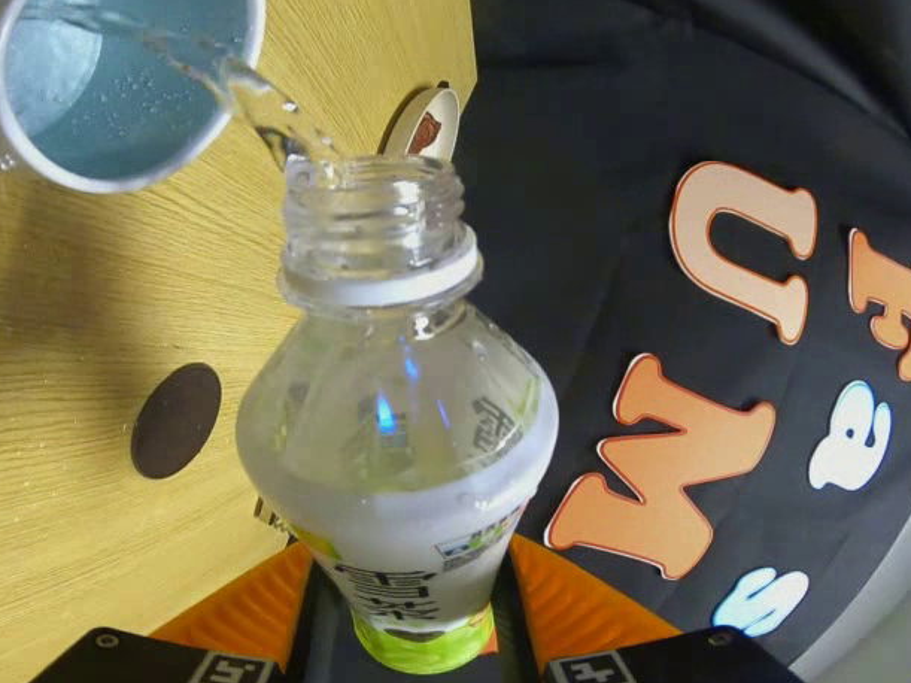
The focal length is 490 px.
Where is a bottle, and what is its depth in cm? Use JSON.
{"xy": [395, 430], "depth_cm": 7.5}
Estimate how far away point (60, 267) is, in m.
0.164
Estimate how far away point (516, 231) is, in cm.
71.6
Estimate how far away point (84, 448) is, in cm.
20.8
